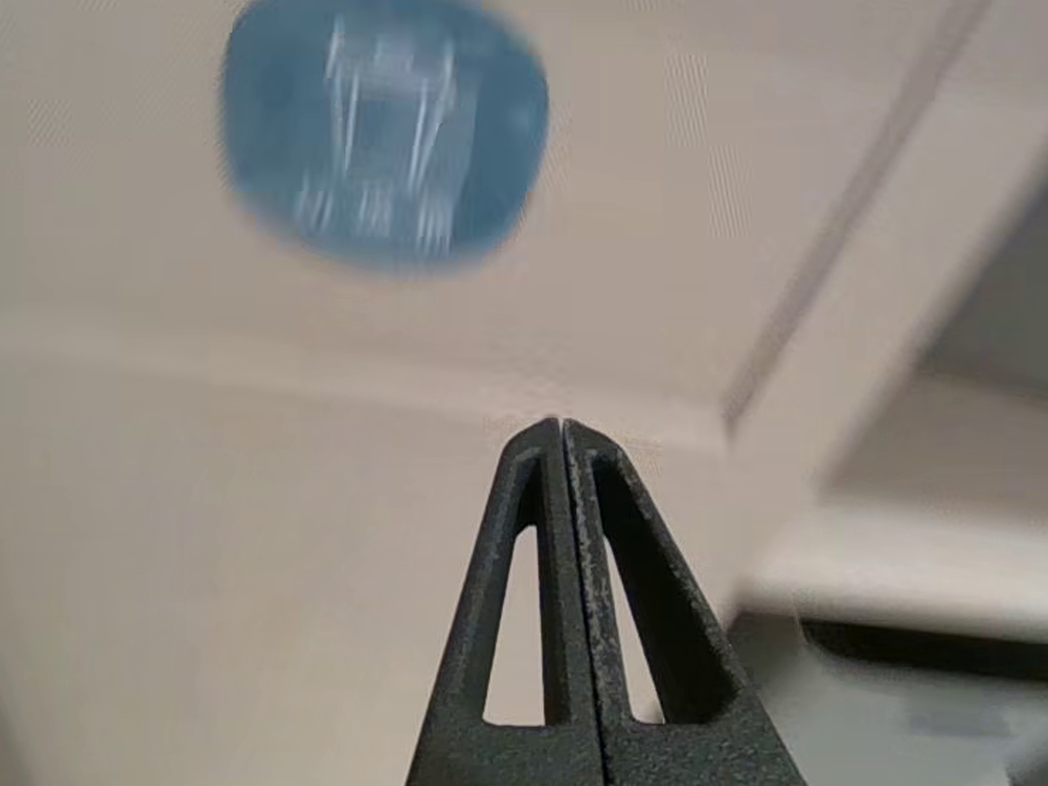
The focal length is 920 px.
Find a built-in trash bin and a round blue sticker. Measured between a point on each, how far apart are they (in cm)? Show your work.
Built-in trash bin: at (912, 710), depth ≈ 62.0 cm
Round blue sticker: at (384, 89), depth ≈ 26.8 cm
Gap in the image plane ≈ 41.8 cm
Depth gap = 62.0 - 26.8 = 35.2 cm
Straight-line distance = √(gap in the image plane² + depth gap²) = √(41.8² + 35.2²) = 54.6 cm
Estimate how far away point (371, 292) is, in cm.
32.4
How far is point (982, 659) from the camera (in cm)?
71.1
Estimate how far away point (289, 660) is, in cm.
49.5
